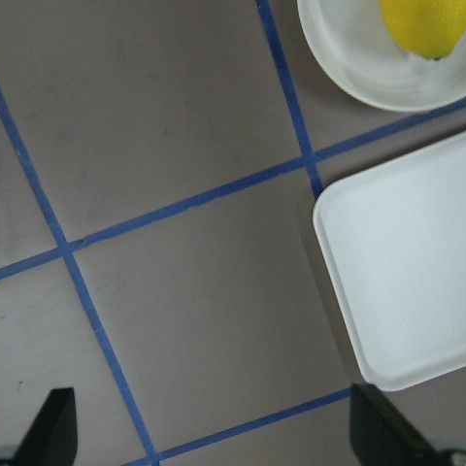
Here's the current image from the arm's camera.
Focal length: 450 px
1. How far sideways, vertically and forward or back is the lemon from the tool tip?
1: right by 174 millimeters, down by 189 millimeters, forward by 195 millimeters
2: left by 174 millimeters, up by 189 millimeters, forward by 195 millimeters
3: left by 174 millimeters, down by 189 millimeters, forward by 195 millimeters
4: right by 174 millimeters, up by 189 millimeters, forward by 195 millimeters
4
